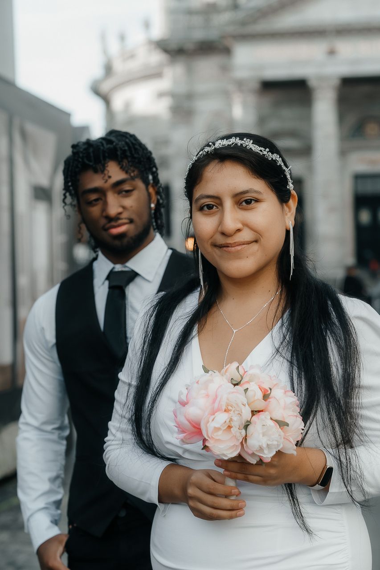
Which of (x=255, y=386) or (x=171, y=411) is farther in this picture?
(x=171, y=411)

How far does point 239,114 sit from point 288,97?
11.1 feet

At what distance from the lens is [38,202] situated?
560 centimetres

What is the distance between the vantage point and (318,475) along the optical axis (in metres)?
1.47

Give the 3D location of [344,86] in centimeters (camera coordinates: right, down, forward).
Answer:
(665, -856, 2445)

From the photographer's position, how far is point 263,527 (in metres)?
1.50

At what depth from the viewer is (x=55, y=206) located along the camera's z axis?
229 inches

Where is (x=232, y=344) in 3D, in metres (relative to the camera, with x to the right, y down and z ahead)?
(0.13, 0.18, 1.67)

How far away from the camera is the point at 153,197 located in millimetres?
2686

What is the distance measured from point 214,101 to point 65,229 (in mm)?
20688

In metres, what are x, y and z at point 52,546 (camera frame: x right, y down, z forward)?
(-0.52, 0.99, 2.15)

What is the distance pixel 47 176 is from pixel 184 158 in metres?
19.1

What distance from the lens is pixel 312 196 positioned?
2383 centimetres

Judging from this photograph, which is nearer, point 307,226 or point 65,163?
point 65,163

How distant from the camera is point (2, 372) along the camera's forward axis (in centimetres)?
512

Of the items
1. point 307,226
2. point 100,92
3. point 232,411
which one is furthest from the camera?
point 100,92

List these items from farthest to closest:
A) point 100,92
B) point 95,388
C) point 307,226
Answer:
point 100,92, point 307,226, point 95,388

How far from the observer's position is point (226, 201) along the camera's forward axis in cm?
161

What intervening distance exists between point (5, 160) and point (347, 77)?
796 inches

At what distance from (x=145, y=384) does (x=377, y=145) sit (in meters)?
25.3

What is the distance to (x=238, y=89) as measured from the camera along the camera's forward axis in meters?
22.6

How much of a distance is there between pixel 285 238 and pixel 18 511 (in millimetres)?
3980

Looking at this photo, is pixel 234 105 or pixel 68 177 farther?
pixel 234 105
